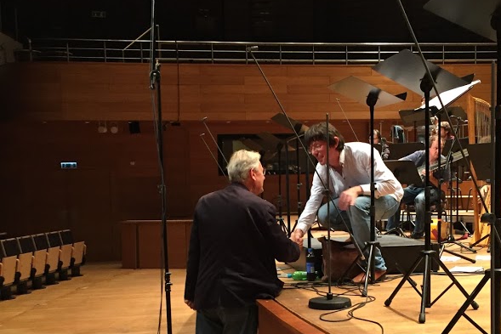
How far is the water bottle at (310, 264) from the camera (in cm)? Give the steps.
Opposite edges: (309, 248), (311, 282)
True size: about 20.6 cm
Apparent size = sqrt((311 - 309)^2 + (282 - 248)^2) = 34 px
Focal length: about 610 px
Depth = focal length * true size / apparent size = 610 * 20.6 / 34 = 369.6 cm
